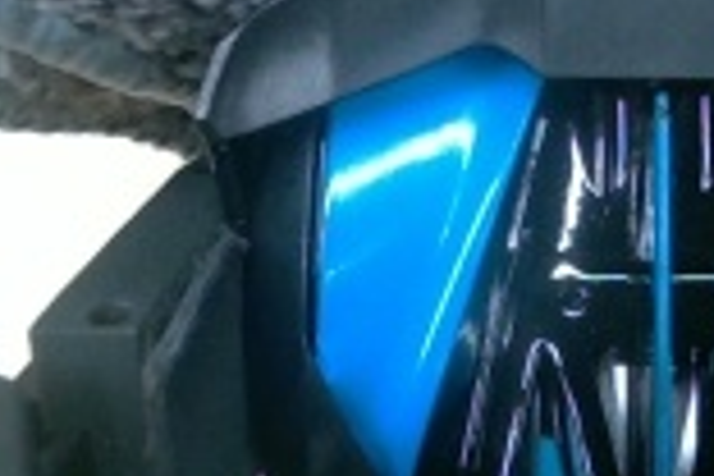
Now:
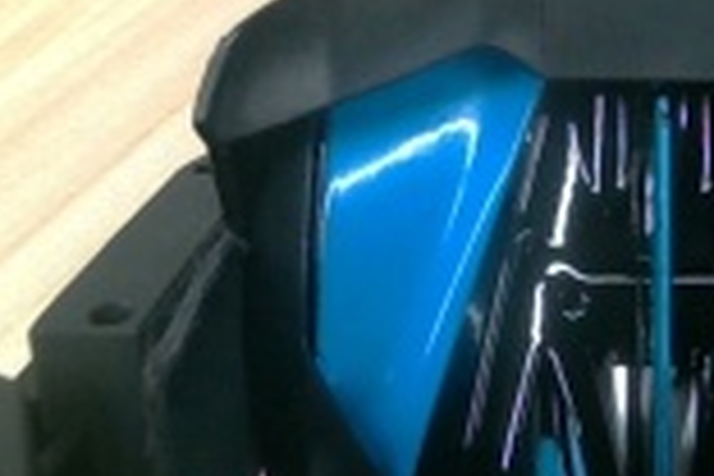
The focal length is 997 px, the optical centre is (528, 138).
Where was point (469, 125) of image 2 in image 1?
moved
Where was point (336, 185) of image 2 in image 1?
moved
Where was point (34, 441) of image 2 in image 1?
on the gripper
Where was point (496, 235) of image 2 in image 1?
moved
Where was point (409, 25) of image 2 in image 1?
moved
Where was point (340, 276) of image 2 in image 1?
moved
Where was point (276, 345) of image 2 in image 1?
on the gripper
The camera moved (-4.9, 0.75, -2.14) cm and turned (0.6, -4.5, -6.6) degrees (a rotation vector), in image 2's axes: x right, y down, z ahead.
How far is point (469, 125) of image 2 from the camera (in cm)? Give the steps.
Match in image 1: it moved, so can't triangulate
Estimated depth ≈ 7.2 cm
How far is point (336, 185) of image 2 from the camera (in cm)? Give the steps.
Match in image 1: it moved, so can't triangulate
Estimated depth ≈ 7.3 cm
